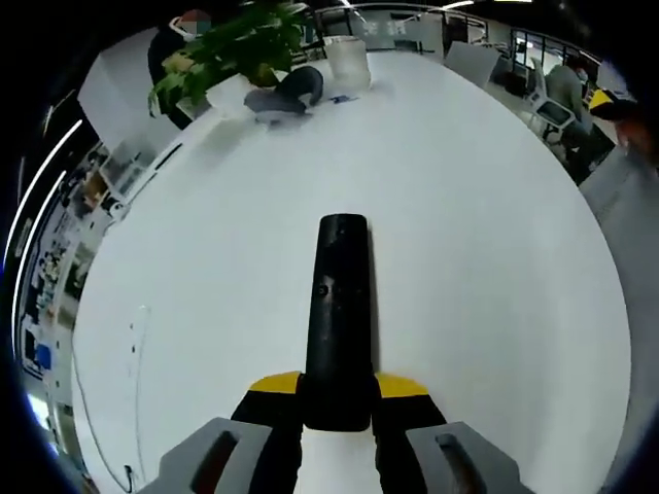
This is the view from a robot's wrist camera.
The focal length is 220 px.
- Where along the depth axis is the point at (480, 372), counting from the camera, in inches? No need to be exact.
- around 4 inches
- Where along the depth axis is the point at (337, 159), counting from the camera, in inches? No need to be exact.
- around 9 inches
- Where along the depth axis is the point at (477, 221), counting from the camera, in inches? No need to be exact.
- around 6 inches
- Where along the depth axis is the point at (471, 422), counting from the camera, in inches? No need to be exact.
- around 4 inches
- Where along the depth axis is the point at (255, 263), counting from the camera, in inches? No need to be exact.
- around 7 inches
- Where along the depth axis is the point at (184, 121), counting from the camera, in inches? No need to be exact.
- around 30 inches
